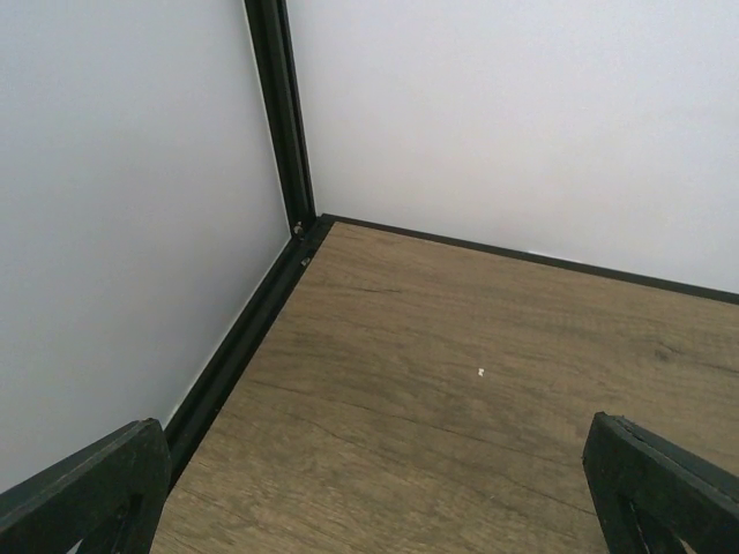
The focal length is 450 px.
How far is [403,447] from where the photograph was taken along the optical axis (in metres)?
0.378

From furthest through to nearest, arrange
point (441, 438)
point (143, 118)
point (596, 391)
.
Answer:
point (596, 391), point (441, 438), point (143, 118)

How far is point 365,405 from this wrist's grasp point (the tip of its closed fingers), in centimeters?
31.9

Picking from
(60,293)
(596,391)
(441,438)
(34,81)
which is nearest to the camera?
(34,81)

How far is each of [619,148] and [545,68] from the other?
0.107m

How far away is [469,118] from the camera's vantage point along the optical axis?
1.518 ft

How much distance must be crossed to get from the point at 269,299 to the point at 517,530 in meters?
0.350

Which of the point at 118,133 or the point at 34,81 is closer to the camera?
the point at 34,81

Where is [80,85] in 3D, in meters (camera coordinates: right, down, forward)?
(-0.189, -0.125, 0.287)

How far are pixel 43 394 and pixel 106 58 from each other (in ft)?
0.765

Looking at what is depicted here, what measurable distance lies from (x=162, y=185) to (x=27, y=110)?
0.398 ft

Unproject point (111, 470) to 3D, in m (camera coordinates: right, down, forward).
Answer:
(-0.044, 0.032, 0.075)

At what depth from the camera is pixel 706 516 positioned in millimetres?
62

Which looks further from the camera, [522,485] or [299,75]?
[299,75]

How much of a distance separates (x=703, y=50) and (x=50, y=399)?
0.563 meters

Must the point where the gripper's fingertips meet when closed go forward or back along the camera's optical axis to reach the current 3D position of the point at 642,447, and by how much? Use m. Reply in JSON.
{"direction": "back", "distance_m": 0.019}

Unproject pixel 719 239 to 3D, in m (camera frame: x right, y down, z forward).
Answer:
(0.357, -0.043, 0.462)

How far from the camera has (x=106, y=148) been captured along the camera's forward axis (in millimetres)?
316

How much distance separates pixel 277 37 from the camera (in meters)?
0.447

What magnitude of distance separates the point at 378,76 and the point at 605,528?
0.459 meters

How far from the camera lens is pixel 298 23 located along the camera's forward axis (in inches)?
17.76

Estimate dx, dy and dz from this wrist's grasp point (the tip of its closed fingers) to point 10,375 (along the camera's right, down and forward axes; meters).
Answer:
(-0.230, 0.025, 0.188)

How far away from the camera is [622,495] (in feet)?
0.267

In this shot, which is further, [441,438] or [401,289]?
[401,289]

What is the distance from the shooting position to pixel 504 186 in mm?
502

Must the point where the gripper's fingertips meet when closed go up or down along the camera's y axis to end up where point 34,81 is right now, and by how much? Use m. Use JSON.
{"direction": "up", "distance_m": 0.151}

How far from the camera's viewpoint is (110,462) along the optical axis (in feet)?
0.246
